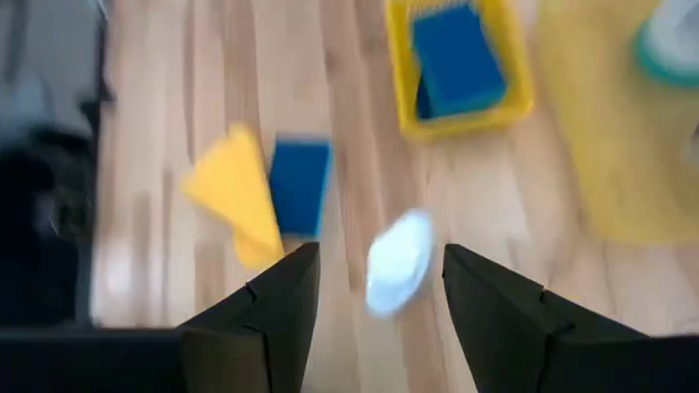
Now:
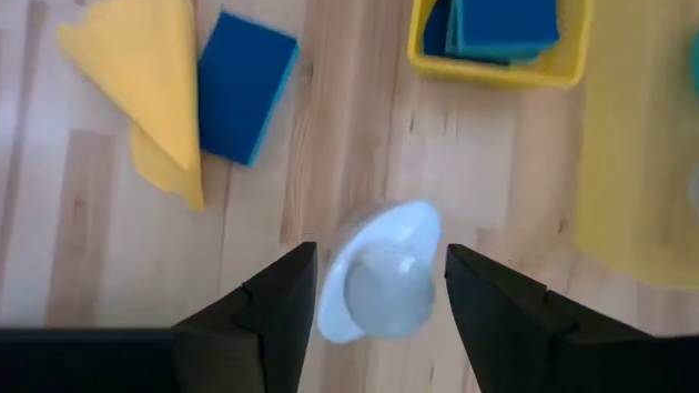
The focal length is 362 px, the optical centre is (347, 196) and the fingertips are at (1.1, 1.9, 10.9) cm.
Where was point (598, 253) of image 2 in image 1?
[624, 237]
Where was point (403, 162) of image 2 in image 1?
[429, 208]
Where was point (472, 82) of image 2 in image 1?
[466, 134]
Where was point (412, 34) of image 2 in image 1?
[400, 111]
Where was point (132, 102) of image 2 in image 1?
[231, 213]
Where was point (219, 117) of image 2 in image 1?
[288, 207]
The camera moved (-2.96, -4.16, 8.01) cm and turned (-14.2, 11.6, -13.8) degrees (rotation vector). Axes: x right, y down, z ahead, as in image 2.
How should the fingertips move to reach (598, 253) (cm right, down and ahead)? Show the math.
In image 1: (624, 237)
Lens distortion: small
Without the rotation = (624, 237) rotated by (14.2, -11.6, 13.8) degrees = (514, 197)
Disparity in x = 514 - 598 = -84 px
Pixels from centre = 514 - 347 = 167 px
Depth = (focal length * move right - pixels from centre * move ahead) / disparity = (362 * (-2.96) - 167 * 8.01) / (-84) = (-1071.52 - 1337.67) / (-84) = -2409.19 / (-84) = 28.7 cm
Right of the camera ≈ 20.2 cm
Down from the camera ≈ 4.6 cm
From the fingertips = (right, down, depth) - fingertips = (20.2, 4.6, 28.7) - (1.1, 1.9, 10.9) = (19.1, 2.7, 17.8) cm
Between the fingers? no
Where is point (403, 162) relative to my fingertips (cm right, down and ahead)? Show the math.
In image 1: (429, 208)
Lens distortion: small
Without the rotation = (429, 208) rotated by (14.2, -11.6, 13.8) degrees = (361, 129)
Disparity in x = 361 - 403 = -42 px
Pixels from centre = 361 - 347 = 14 px
Depth = (focal length * move right - pixels from centre * move ahead) / disparity = (362 * (-2.96) - 14 * 8.01) / (-42) = (-1071.52 - 112.14) / (-42) = -1183.66 / (-42) = 28.2 cm
Right of the camera = (x - centre x) * depth / focal length = (403 - 347) * 28.2 / 362 = 4.4 cm
Down from the camera = (y - centre y) * depth / focal length = (162 - 196) * 28.2 / 362 = -2.6 cm
From the fingertips = (right, down, depth) - fingertips = (4.4, -2.6, 28.2) - (1.1, 1.9, 10.9) = (3.3, -4.5, 17.3) cm
Between the fingers? no
